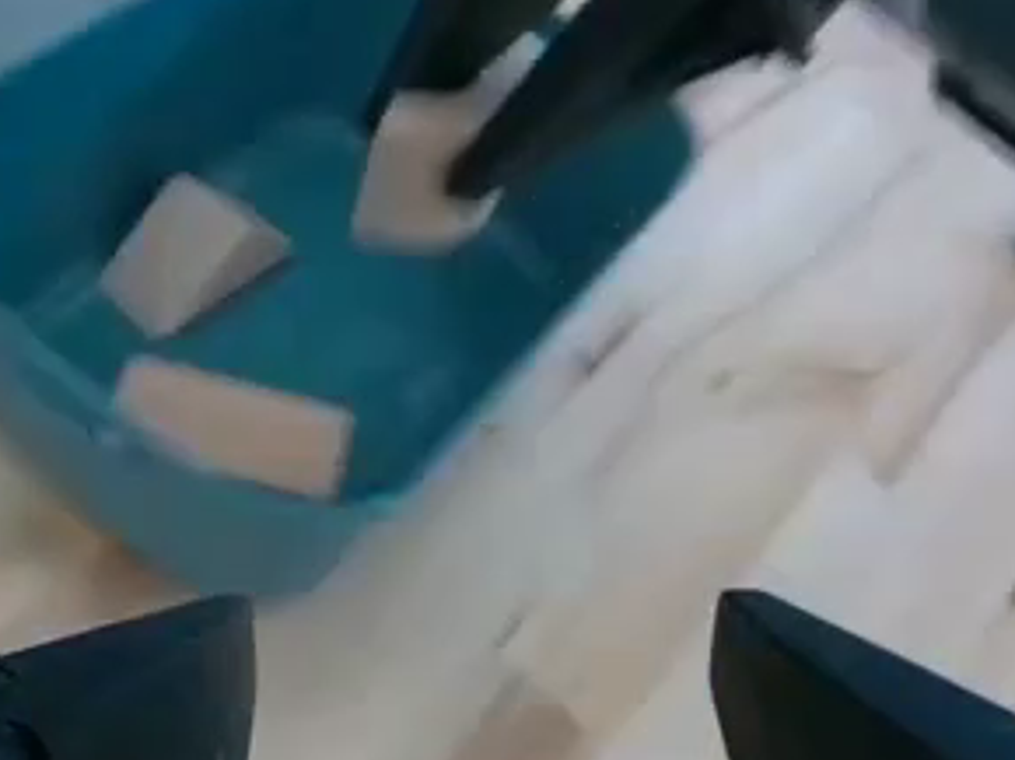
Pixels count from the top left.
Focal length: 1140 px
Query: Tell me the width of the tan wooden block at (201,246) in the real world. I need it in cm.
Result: 4.6 cm
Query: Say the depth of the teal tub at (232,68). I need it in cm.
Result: 35.9 cm
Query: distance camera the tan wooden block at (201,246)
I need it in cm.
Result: 33.7 cm
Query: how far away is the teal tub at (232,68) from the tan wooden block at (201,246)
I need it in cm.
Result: 6.4 cm
